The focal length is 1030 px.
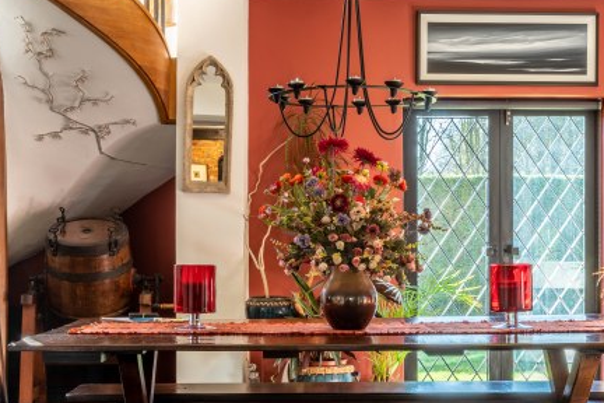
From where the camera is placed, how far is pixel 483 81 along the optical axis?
5.98m

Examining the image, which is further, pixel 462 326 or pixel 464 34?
pixel 464 34

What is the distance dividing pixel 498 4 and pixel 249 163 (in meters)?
1.73

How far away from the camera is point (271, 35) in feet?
19.7

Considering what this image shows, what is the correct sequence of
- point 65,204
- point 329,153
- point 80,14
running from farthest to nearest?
point 65,204, point 80,14, point 329,153

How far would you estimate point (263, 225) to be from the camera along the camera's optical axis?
5.98 meters

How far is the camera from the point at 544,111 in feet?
20.2

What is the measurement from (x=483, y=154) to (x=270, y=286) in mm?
1495

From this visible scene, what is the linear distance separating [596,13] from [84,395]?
380cm

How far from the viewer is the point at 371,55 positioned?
19.7 ft

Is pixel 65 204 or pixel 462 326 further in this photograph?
pixel 65 204

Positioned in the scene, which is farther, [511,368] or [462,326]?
[511,368]

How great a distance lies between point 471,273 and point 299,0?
6.24 feet

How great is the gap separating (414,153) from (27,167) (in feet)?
7.71

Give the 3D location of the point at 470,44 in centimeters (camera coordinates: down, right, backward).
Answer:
(-92, 99, -601)

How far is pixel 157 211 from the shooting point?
23.6 ft

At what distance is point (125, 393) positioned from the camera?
3179mm

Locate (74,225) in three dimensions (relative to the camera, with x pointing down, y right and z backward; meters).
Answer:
(0.15, -1.43, -6.54)

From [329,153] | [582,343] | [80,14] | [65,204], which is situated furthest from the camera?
[65,204]

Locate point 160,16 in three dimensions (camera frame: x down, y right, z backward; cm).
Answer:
(-106, -81, -594)

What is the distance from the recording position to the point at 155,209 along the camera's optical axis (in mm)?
7197

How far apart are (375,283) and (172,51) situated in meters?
2.97

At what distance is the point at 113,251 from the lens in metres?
6.43
